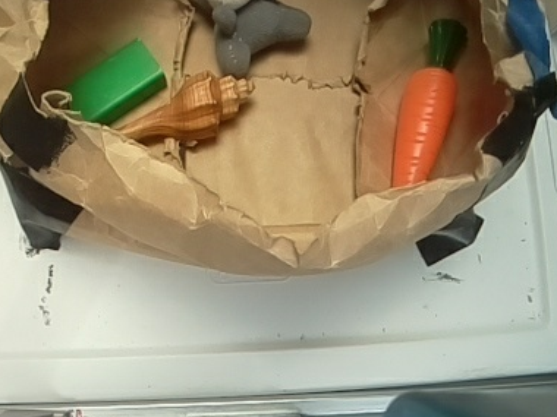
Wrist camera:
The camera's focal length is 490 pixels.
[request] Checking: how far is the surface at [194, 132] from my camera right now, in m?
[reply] 0.274 m
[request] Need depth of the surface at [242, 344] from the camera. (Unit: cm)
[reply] 27.4 cm
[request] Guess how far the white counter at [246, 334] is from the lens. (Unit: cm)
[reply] 27.6 cm
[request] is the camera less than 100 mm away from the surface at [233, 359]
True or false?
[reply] false
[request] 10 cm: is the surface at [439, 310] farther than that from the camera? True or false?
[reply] true
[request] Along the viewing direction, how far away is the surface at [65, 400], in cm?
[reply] 25.1 cm
